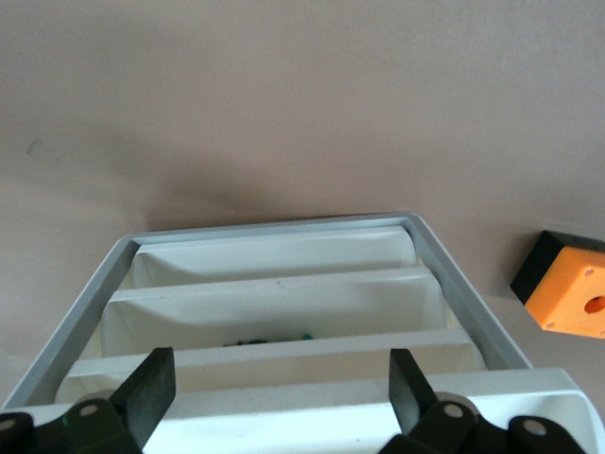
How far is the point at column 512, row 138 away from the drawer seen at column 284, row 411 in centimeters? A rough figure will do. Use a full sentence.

Going straight from the point at column 512, row 138 to the drawer seen at column 284, row 411 covers 30 centimetres.

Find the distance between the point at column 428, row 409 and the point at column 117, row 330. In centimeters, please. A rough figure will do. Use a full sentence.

The vector from the point at column 428, row 409 to the point at column 117, row 330 has a length of 25 centimetres.

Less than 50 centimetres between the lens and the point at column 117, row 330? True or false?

True

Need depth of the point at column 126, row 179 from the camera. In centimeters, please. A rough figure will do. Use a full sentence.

In camera coordinates, the point at column 126, row 179 has a depth of 33 centimetres.

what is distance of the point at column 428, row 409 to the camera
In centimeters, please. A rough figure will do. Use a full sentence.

From where the picture was taken, the point at column 428, row 409 is about 11 centimetres away.

